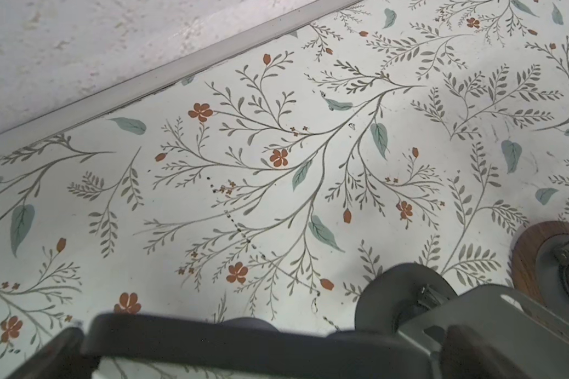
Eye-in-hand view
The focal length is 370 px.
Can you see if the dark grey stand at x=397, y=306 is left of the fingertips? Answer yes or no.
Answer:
No
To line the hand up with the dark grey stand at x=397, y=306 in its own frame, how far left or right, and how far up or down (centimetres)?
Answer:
Right by 8.1 cm, then down by 12.0 cm
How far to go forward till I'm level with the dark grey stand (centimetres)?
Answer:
11.1 cm
